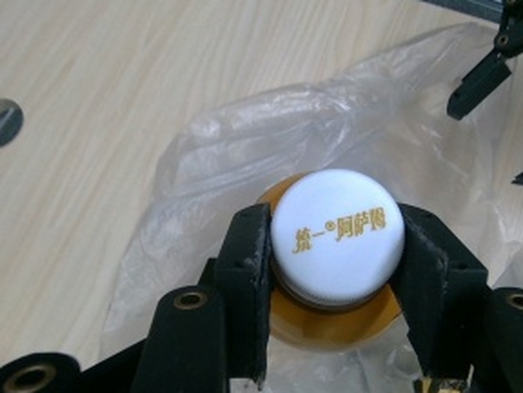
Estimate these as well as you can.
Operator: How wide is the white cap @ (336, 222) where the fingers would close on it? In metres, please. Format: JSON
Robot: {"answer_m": 0.030}
